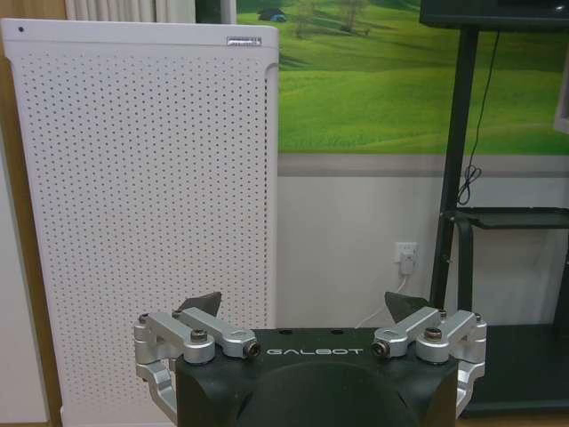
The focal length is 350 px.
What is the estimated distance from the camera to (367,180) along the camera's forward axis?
51.62 inches

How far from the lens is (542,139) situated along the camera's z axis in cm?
129.2

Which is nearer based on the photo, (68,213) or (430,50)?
(68,213)

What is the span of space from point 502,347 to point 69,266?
1437 mm

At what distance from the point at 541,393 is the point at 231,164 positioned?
115.2 centimetres

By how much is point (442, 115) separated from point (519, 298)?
83.7cm

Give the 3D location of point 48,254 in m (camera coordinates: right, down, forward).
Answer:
(-0.549, 0.082, 0.803)

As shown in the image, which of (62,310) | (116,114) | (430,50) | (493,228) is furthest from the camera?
(430,50)

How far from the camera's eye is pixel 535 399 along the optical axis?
104.0 centimetres

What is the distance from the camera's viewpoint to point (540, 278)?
4.690 feet

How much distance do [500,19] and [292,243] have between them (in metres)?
0.952

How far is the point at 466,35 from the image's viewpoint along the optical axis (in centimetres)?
107.2

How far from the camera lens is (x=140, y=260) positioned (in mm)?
814

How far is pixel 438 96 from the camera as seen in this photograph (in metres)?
1.244

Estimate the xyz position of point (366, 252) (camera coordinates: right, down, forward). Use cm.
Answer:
(31.8, 13.0, 138.1)

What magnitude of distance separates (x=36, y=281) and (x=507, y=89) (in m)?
1.591

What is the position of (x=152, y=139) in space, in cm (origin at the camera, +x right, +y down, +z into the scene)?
(-28.7, -17.2, 74.9)

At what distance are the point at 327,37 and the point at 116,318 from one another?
42.49 inches

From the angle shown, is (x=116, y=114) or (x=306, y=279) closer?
(x=116, y=114)

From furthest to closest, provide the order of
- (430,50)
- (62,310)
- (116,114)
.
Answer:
(430,50)
(62,310)
(116,114)

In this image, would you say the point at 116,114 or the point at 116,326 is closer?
the point at 116,114

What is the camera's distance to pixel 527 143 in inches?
50.95

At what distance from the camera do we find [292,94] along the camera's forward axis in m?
1.229
